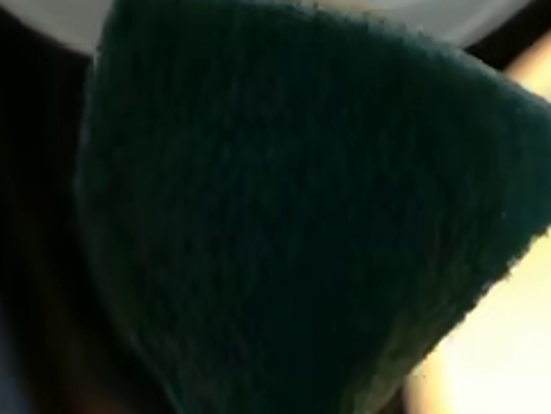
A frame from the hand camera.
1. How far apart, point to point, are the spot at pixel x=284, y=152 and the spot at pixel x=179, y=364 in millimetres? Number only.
28
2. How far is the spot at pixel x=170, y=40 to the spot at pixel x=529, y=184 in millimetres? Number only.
46
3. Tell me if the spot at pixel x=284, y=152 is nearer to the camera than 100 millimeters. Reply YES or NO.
YES
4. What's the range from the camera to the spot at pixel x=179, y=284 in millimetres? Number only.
89
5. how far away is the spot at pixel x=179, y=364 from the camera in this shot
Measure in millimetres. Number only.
89
